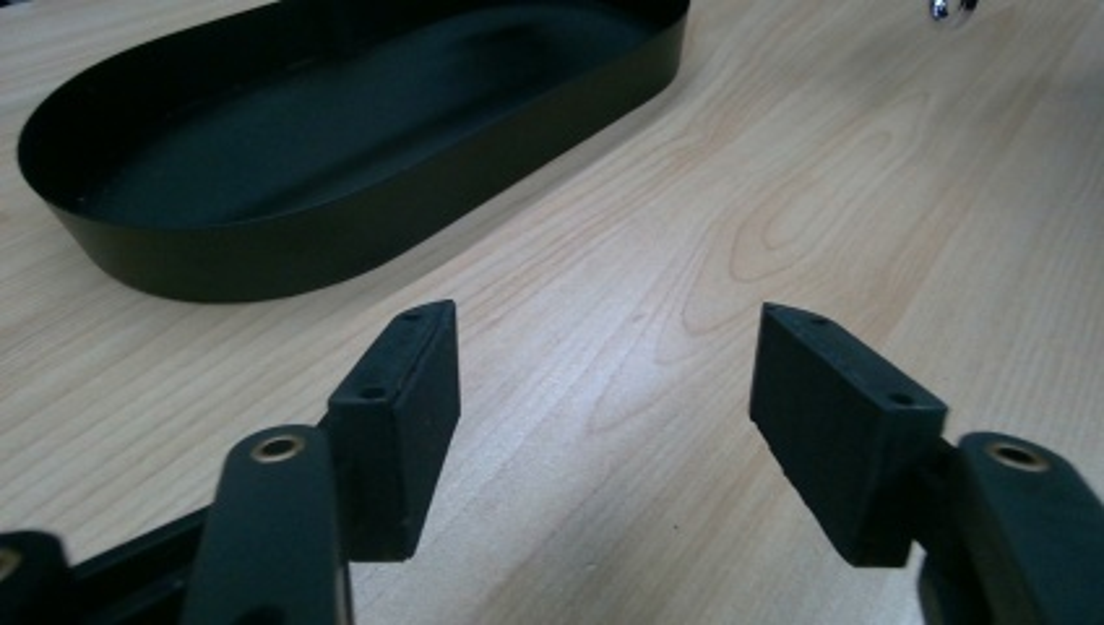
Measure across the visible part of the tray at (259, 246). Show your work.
Actual size ≈ 24.5 cm
Opposite edges: (55, 216), (682, 33)
Size in the image = √((682 - 55)² + (216 - 33)²) = 653 px
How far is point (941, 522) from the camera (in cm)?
6.4
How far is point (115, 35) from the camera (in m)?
0.317
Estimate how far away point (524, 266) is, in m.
0.190
